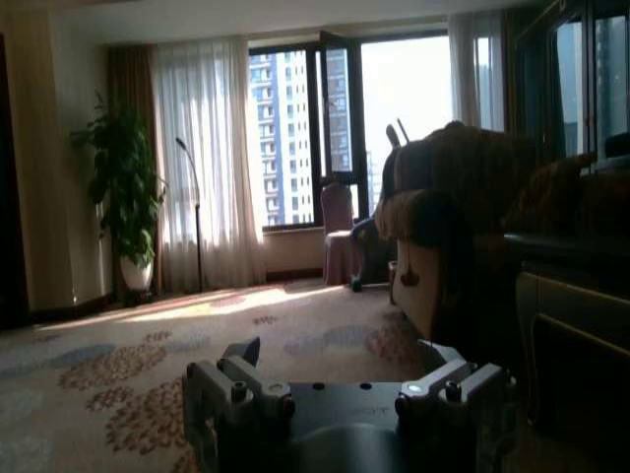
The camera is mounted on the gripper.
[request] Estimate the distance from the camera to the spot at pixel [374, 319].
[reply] 2.29 m
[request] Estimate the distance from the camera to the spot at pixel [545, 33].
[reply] 3.30 m
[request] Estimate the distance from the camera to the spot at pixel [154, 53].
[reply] 3.94 m
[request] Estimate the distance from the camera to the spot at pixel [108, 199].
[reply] 3.58 m
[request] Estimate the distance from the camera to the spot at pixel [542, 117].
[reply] 3.37 m
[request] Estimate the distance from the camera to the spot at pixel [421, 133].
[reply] 4.03 m
